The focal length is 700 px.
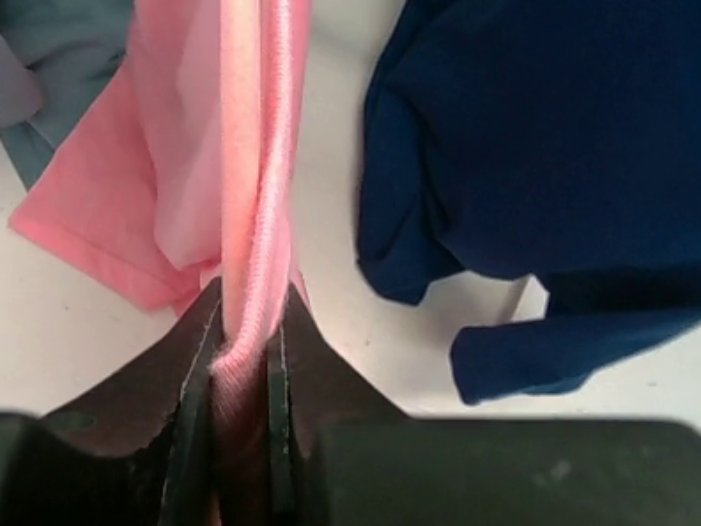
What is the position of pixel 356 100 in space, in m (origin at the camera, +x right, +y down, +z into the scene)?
(0.005, -0.143, 0.605)

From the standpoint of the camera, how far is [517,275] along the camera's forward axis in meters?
0.431

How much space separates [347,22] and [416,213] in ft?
0.660

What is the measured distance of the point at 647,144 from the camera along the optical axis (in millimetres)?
337

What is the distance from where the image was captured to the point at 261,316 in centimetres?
10.1

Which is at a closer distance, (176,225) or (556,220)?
(556,220)

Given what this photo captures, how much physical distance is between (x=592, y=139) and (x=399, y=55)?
9.17 inches

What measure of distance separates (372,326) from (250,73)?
18.57 inches

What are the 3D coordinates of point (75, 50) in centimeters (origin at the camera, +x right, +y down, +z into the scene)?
(-21.6, -16.7, 51.6)

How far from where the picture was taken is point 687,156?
314 millimetres

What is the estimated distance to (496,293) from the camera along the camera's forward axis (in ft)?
1.964

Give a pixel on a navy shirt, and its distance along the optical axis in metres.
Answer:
(600, 48), 0.370 metres

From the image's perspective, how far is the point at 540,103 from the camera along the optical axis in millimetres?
421

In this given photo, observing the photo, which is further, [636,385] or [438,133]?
[636,385]

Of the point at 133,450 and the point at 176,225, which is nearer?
the point at 133,450

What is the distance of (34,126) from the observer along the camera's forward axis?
1.686 feet

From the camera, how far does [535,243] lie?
15.88 inches
